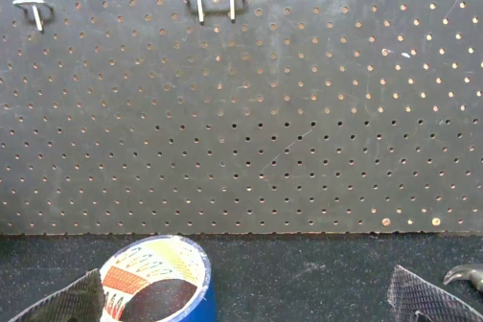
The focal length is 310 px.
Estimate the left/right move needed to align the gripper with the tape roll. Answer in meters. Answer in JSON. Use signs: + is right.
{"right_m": -0.074}

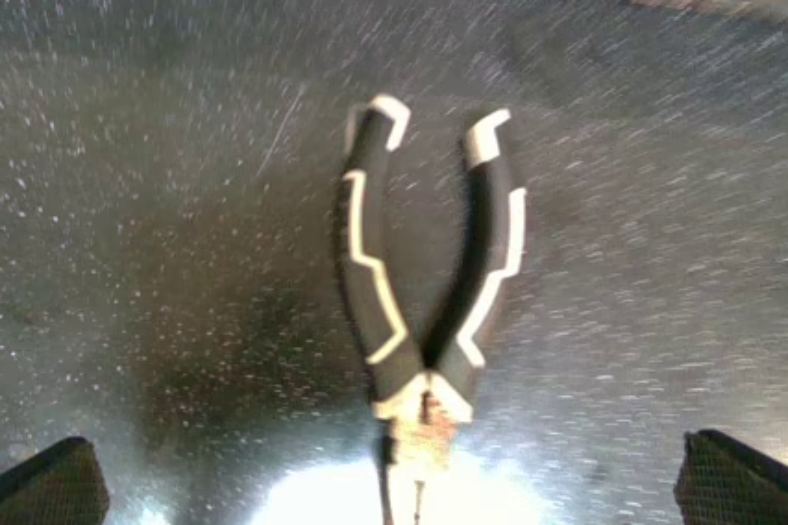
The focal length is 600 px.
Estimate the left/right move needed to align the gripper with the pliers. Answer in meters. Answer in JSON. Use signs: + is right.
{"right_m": 0.009}

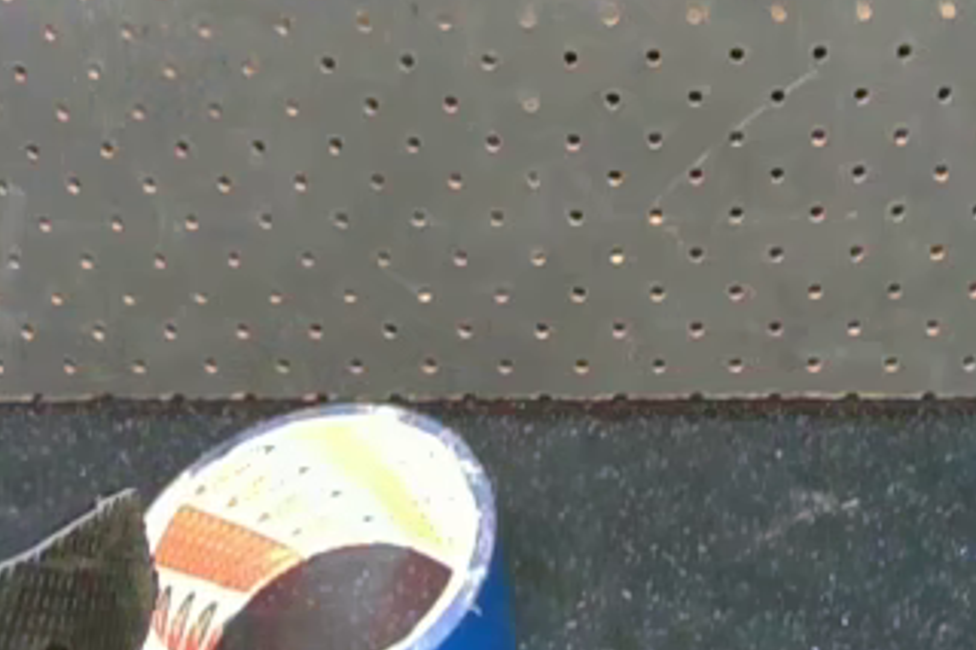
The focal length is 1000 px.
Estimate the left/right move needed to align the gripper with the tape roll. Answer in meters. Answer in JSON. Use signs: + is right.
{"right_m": -0.076}

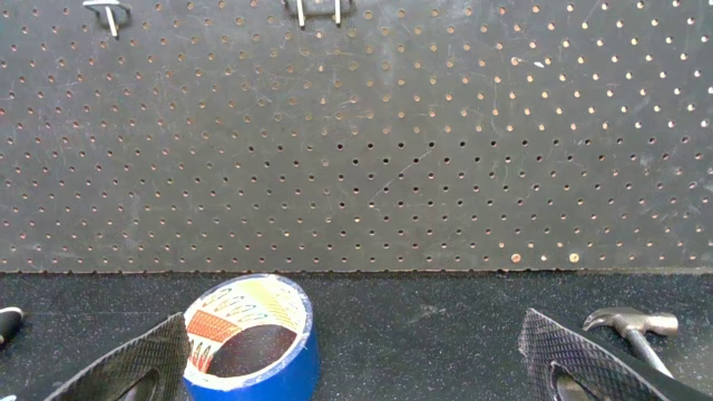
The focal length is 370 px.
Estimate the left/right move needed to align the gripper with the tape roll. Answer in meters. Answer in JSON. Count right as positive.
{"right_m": -0.074}

